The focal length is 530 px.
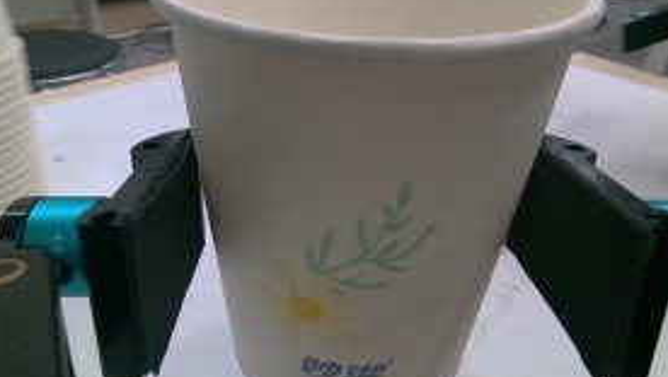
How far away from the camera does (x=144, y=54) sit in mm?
2344

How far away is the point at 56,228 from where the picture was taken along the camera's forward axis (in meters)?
0.077

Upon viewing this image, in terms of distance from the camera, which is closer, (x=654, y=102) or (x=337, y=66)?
(x=337, y=66)

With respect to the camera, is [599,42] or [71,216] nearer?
[71,216]

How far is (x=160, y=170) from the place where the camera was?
8.4 centimetres

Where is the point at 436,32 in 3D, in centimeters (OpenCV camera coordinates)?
(2.3, -3.5, 11.6)

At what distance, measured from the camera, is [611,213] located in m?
0.079

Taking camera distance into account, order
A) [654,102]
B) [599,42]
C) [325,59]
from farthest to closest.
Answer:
[599,42] > [654,102] > [325,59]

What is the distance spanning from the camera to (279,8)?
0.365ft

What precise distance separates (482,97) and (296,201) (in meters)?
0.028

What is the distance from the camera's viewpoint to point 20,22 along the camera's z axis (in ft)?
5.554

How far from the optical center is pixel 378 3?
119 millimetres

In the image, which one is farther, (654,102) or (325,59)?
(654,102)

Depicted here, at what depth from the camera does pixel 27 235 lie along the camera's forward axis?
77mm

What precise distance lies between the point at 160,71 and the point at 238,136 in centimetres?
45.9

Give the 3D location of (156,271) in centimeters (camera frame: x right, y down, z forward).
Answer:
(-2.7, 1.3, 7.9)

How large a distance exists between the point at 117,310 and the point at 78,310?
0.188m

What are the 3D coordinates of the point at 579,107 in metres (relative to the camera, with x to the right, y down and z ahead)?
(0.227, -0.076, 0.492)

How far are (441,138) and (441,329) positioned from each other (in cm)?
4.0

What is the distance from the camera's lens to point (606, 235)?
8.0cm

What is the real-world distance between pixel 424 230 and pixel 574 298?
1.21 inches

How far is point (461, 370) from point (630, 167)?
0.255 metres

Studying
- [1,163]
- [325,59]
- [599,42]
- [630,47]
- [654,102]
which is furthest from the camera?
[599,42]
